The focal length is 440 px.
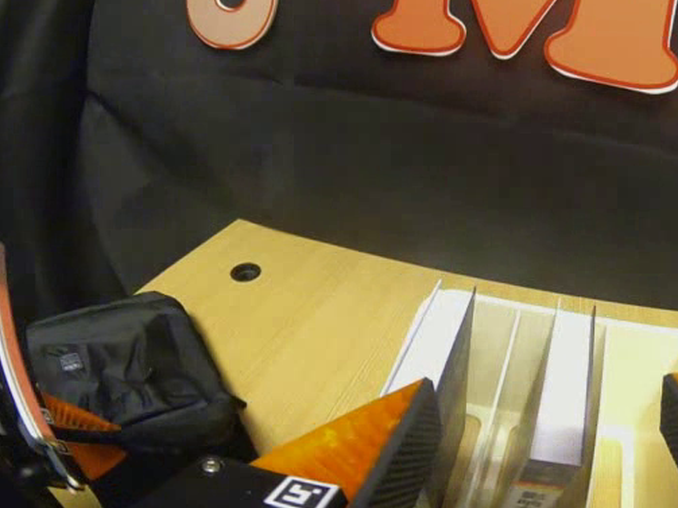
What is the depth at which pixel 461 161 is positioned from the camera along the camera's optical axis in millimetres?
512

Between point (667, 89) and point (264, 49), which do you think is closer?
point (667, 89)

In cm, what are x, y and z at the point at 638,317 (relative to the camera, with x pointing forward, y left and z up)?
(50.3, -41.4, -11.7)

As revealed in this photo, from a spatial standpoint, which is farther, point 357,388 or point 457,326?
point 357,388

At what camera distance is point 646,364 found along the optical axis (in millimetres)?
311

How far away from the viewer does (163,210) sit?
999 mm

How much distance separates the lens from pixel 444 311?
0.28 meters

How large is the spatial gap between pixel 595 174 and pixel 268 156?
502 mm

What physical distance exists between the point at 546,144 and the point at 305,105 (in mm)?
343

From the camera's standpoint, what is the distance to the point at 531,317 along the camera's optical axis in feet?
1.12

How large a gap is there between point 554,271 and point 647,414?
0.902 feet

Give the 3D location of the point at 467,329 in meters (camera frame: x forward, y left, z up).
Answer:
(0.300, -0.090, -0.063)

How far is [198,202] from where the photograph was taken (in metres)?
0.90

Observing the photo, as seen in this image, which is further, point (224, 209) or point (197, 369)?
point (224, 209)

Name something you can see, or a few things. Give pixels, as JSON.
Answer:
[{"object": "schoolbag", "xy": [127, 375]}]

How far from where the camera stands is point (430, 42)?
1.406 feet

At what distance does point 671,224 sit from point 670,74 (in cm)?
21.9

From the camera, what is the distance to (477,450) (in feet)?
1.26
